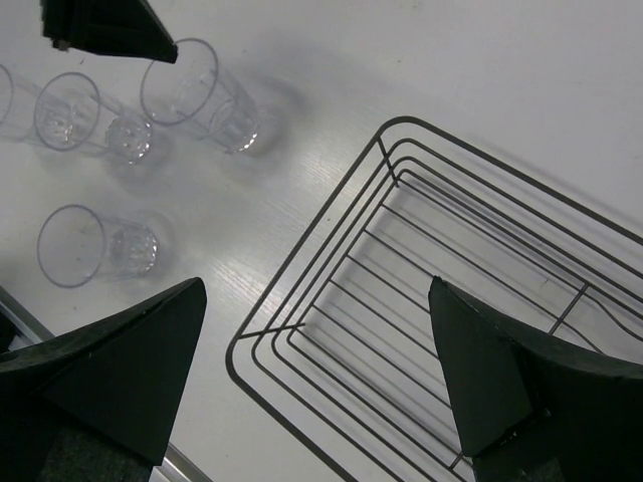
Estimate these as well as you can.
From where this photo was taken, how far away is the spot at column 305, row 20, in mm? No need to be exact.
=> Roughly 444mm.
Does the spot at column 534, row 458 or the spot at column 230, row 175 sit farther from the camera?
=> The spot at column 230, row 175.
Estimate the distance that separates the spot at column 305, row 20 and the spot at column 220, row 448. I need it in mm. No need to be exact.
=> Roughly 488mm.
How far would I have to move to get from the spot at column 375, row 376 to the spot at column 534, row 458 in a straight line, in mm? No need to be exact.
=> Roughly 336mm.
Which is further off, the spot at column 496, row 356 or the spot at column 397, row 294?
=> The spot at column 397, row 294.
